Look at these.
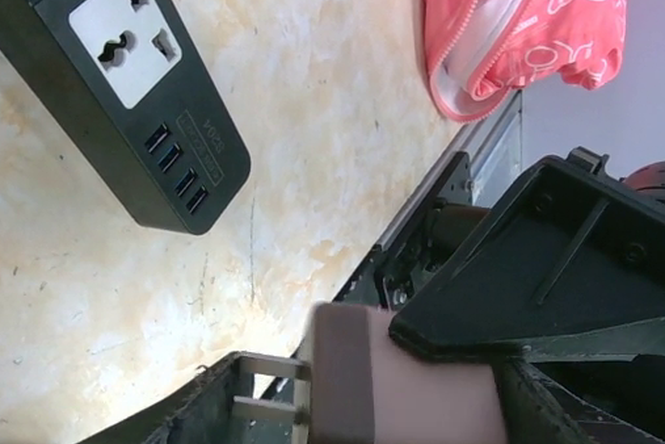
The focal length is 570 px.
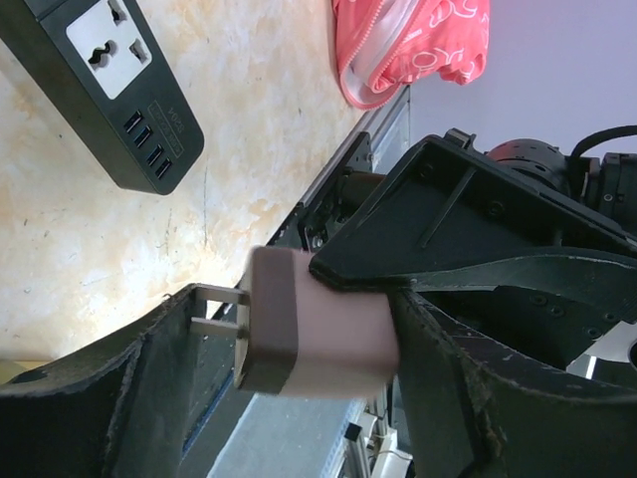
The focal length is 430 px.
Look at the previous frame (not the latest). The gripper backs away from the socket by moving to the right.
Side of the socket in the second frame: left.
